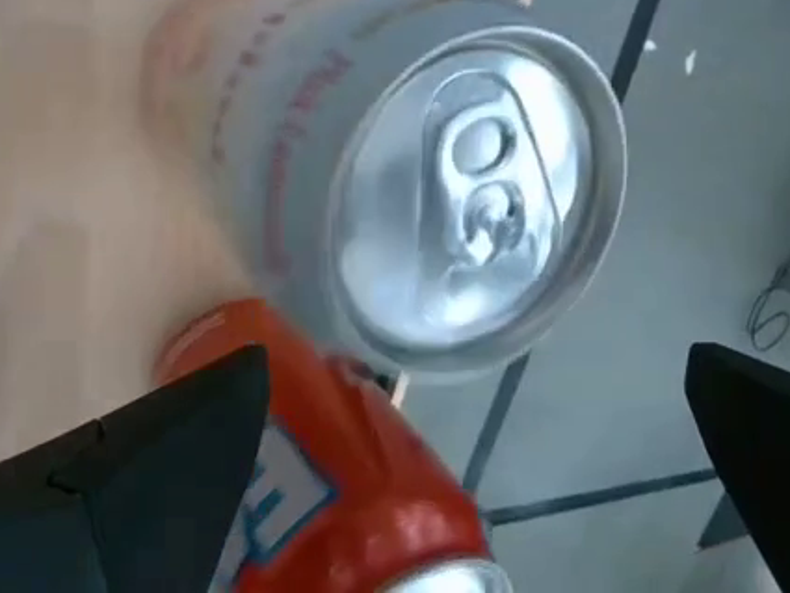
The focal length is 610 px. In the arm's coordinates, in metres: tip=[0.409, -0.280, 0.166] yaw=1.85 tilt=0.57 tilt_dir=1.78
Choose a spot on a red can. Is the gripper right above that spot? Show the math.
Red can: pixel (355, 519)
Going straight down, the gripper lands at: (274, 205)
Gap right in the picture ≈ -0.023 m, ignoring height (the point only appears right of the landing spot because of the viewpoint)
Gap up in the picture ≈ -0.034 m
Picture right, in the arm's axes = (cos(yaw), sin(yaw)) = (cos(1.85), sin(1.85)) = (-0.276, 0.961)
Picture up, in the arm's axes = (-sin(yaw), cos(yaw)) = (-0.961, -0.276)
Move = gap right * picture right + gap up * picture up = -0.023 * (-0.276, 0.961) + (-0.034) * (-0.961, -0.276) = (0.039, -0.013) m
Goal = tip + move = (0.409, -0.280) + (0.039, -0.013) = (0.448, -0.293) m
Distance to move = sqrt(0.039^2 + (-0.013)^2) = 0.041 m
Lined up (within 0.02 m)? 0.041 >= 0.02, so no
